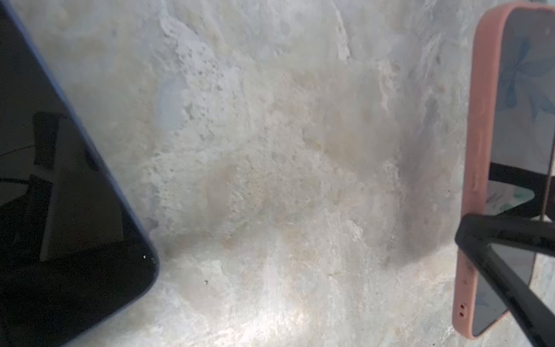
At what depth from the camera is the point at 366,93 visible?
0.165m

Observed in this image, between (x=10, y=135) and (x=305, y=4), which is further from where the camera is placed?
(x=305, y=4)

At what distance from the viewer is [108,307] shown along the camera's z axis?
101 mm

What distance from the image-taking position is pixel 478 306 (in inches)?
5.45

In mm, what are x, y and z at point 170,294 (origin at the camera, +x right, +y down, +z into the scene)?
(-42, 45, 118)

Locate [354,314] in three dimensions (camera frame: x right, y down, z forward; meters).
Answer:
(0.046, 0.078, 0.167)

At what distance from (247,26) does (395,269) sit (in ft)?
0.498

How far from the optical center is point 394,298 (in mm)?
183

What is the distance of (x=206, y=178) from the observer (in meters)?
0.124

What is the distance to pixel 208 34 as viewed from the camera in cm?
12.4

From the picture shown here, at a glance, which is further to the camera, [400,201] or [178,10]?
[400,201]

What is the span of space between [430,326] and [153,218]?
205 millimetres

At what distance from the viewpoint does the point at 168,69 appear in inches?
4.63

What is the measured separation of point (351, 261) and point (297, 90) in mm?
90

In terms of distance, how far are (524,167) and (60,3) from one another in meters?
0.200

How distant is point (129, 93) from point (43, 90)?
24 millimetres

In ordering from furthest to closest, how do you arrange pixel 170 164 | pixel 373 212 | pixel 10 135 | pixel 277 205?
pixel 373 212
pixel 277 205
pixel 170 164
pixel 10 135

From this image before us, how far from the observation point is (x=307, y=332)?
150mm

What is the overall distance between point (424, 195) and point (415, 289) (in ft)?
0.203

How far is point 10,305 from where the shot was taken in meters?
0.089

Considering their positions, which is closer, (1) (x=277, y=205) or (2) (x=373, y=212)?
(1) (x=277, y=205)

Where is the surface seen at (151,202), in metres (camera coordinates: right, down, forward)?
(-0.046, 0.011, 0.115)

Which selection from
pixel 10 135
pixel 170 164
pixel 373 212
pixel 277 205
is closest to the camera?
pixel 10 135
